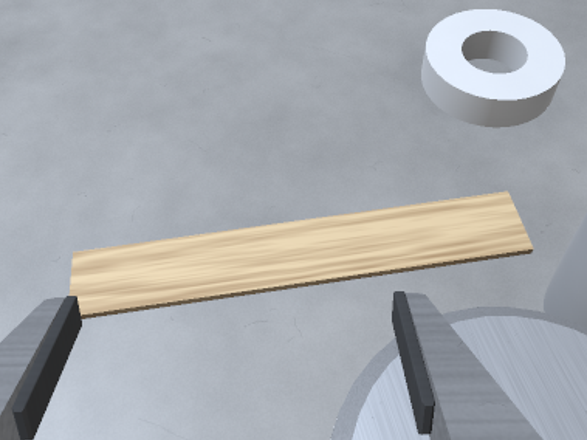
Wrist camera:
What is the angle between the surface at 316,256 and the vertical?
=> 90 degrees
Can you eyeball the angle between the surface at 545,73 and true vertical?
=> 90 degrees
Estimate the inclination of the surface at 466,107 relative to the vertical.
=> 0 degrees
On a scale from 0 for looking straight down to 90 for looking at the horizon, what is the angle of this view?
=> 34 degrees
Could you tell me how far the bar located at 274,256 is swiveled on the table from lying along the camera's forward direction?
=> 85 degrees
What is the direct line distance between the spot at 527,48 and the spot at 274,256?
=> 6 inches
